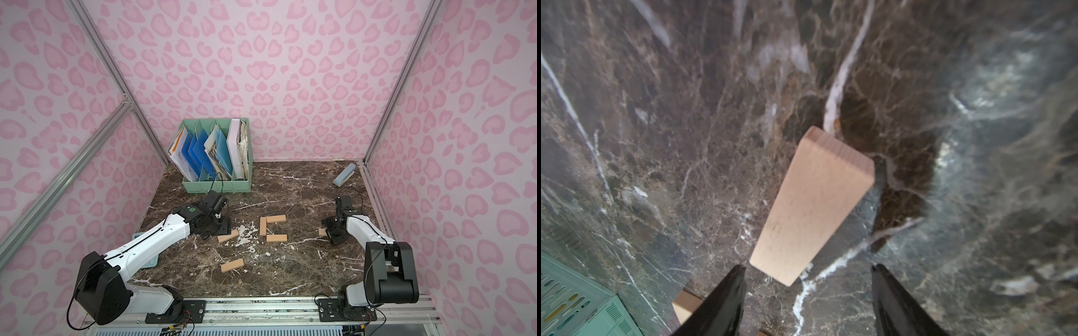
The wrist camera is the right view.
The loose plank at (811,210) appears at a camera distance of 0.077m.
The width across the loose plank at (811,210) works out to 0.028m.
